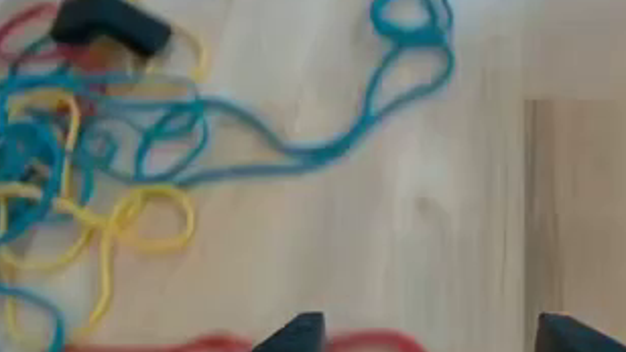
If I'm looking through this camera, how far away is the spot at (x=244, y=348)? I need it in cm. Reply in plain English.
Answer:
Looking through the camera, the spot at (x=244, y=348) is about 21.0 cm away.
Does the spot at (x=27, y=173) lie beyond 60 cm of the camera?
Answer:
no
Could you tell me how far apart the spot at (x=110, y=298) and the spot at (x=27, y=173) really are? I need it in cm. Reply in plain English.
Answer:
Straight-line distance, the spot at (x=110, y=298) to the spot at (x=27, y=173): 6.3 cm.
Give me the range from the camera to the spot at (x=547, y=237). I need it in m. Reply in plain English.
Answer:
The spot at (x=547, y=237) is at a depth of 0.209 m.
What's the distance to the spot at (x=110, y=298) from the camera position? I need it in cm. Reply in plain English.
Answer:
In camera coordinates, the spot at (x=110, y=298) has a depth of 23.3 cm.
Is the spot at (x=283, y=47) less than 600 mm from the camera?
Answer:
yes
